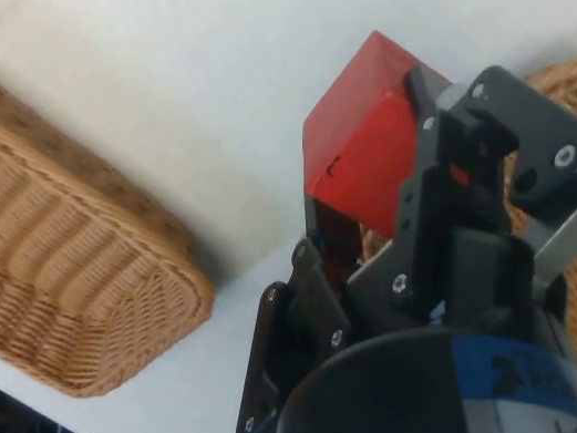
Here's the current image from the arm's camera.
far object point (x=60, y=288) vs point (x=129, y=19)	point (x=60, y=288)
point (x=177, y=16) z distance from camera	41 cm
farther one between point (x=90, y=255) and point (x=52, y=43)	point (x=90, y=255)
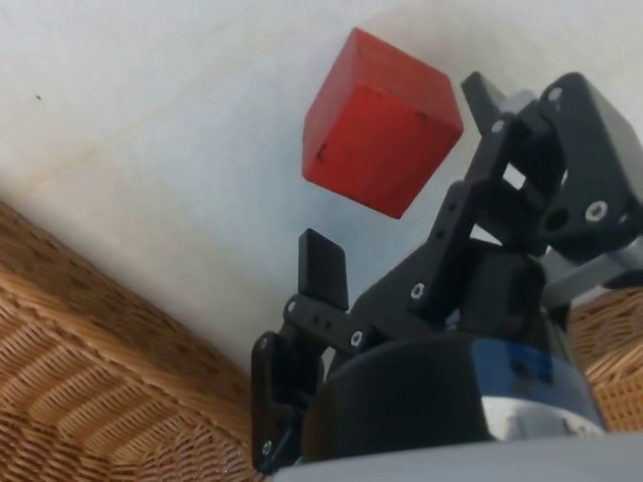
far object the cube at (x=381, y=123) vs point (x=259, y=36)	point (x=259, y=36)
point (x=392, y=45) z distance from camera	26 cm
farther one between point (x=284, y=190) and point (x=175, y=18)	point (x=284, y=190)
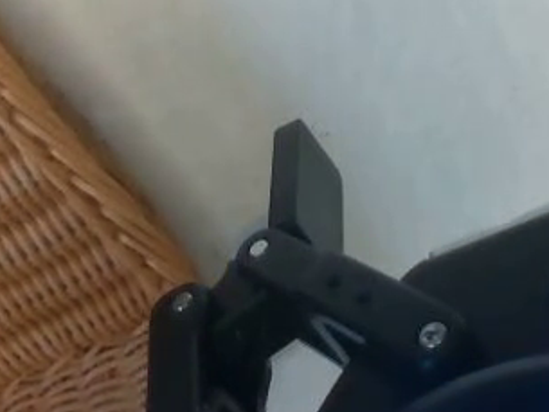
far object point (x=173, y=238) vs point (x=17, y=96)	point (x=173, y=238)
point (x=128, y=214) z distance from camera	36 cm
